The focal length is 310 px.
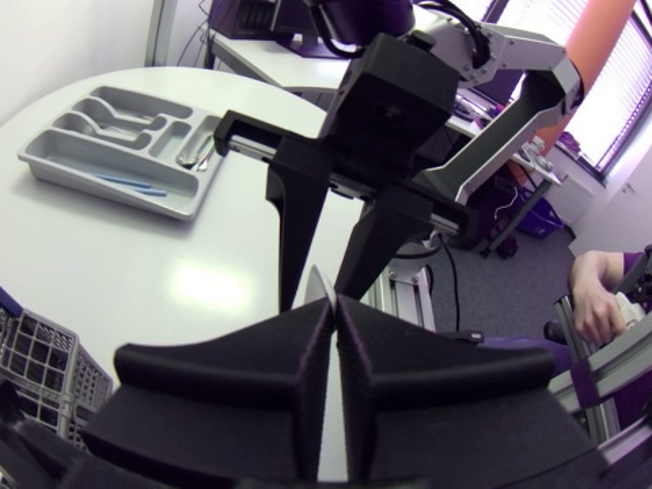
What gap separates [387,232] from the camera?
0.156 meters

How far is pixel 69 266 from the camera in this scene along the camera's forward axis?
0.304 metres

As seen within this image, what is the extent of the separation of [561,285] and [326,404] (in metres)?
2.710

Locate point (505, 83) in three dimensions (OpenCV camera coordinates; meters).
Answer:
(1.133, -0.992, 1.498)

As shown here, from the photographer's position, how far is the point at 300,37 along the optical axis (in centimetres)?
134.0

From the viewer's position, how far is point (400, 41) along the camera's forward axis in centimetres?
10.6

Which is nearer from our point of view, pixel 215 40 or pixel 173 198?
pixel 173 198

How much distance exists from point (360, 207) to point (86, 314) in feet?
1.619

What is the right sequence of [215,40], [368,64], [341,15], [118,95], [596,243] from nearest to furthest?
[368,64], [341,15], [118,95], [215,40], [596,243]

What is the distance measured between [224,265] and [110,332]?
0.591 ft

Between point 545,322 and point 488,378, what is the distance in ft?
7.576

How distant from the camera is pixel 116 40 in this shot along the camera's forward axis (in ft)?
2.289

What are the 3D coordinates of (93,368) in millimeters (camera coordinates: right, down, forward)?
(-211, 118, 204)

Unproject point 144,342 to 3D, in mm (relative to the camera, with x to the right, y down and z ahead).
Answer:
(-206, 116, 296)

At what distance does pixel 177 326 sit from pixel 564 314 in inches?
27.21

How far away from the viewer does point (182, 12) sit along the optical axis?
93.5cm

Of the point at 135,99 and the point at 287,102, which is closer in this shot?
the point at 135,99

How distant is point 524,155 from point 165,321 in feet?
5.976

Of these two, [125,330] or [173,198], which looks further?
[173,198]

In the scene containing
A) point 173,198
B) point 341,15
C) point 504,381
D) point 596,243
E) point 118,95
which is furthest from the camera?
point 596,243

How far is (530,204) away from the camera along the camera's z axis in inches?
63.61

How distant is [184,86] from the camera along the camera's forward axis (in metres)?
0.677

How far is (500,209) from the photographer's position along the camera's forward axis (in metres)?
1.641
